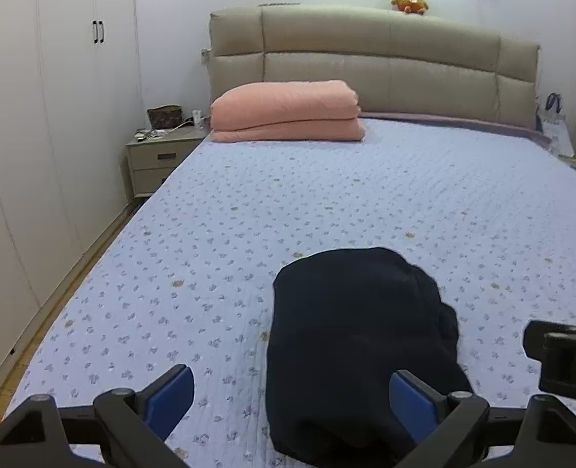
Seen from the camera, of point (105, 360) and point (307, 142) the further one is point (307, 142).
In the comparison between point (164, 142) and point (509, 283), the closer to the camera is point (509, 283).
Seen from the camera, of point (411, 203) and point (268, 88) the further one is point (268, 88).
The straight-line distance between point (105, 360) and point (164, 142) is 167 cm.
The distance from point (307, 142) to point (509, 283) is 101 cm.
